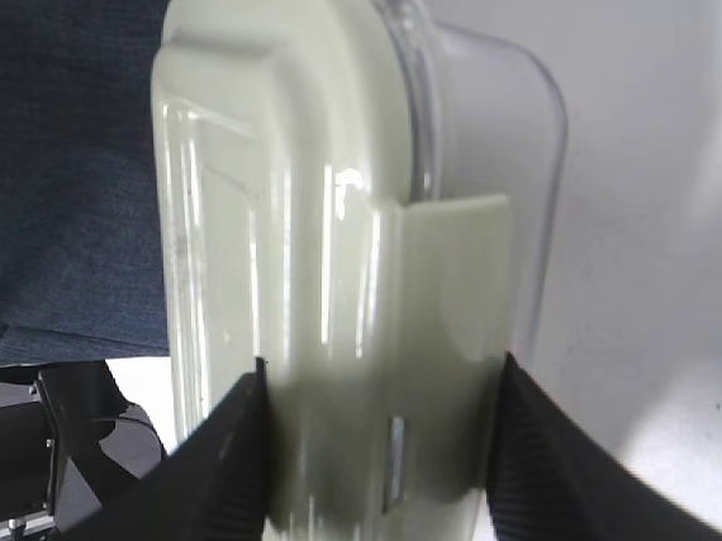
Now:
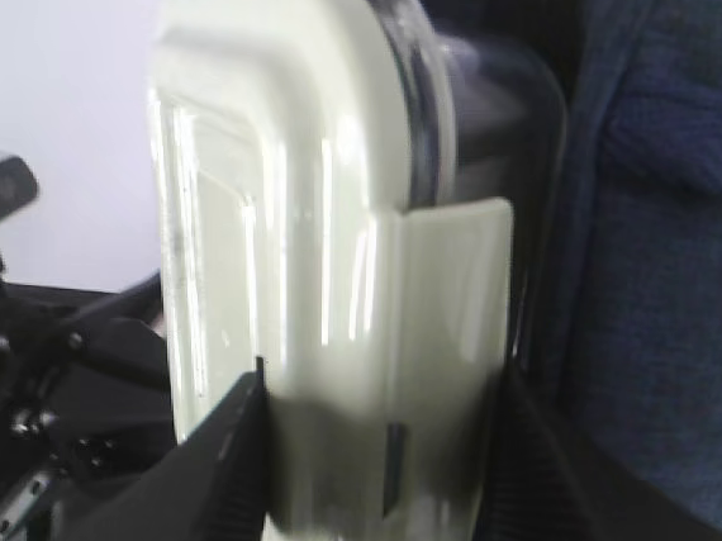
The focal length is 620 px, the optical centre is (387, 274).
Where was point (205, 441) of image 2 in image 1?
on the gripper
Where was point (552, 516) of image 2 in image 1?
on the gripper
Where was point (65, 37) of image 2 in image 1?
out of view
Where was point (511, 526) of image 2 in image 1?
on the gripper
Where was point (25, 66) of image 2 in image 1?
out of view
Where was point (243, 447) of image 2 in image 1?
on the gripper
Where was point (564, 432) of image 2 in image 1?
on the gripper
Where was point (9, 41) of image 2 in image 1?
out of view
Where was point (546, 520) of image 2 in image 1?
on the gripper
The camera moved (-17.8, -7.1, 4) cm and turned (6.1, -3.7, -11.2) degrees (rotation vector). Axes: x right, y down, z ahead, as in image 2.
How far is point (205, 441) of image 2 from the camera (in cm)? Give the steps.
Same point in image 1: it moves with the camera, so can't triangulate
Estimated depth ≈ 8.9 cm
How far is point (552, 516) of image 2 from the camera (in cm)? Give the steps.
Same point in image 1: it moves with the camera, so can't triangulate
Estimated depth ≈ 7.8 cm
